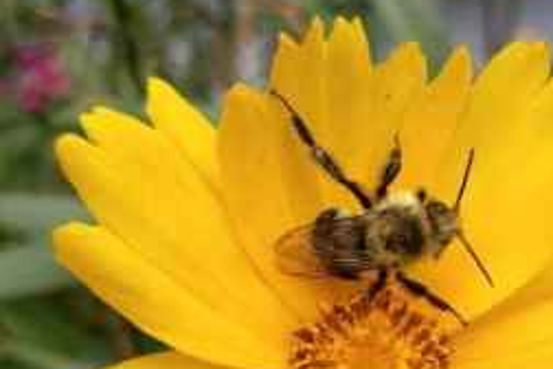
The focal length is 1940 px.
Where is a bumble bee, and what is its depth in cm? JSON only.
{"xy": [374, 227], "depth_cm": 14.5}
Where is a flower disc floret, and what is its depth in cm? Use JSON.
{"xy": [371, 365], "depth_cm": 15.2}
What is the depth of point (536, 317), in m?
0.145
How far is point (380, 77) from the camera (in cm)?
14.5
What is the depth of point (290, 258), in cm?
14.8
